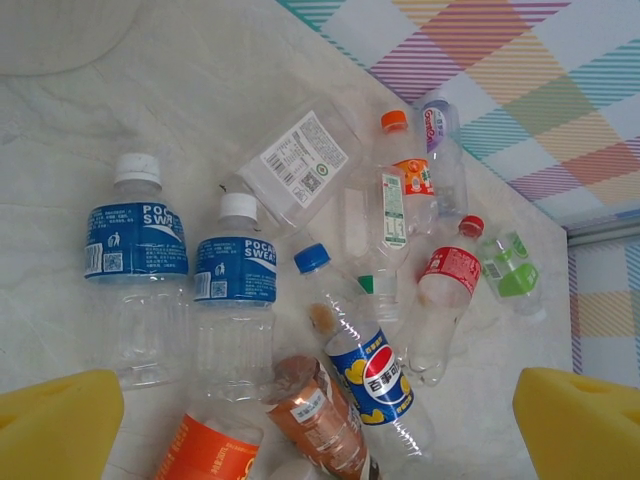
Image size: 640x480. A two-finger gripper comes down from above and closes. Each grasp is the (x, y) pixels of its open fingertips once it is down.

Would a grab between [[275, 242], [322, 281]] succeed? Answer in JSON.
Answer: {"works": false, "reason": "blocked"}

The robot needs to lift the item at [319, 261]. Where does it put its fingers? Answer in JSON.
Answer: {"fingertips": [[294, 293], [303, 234]]}

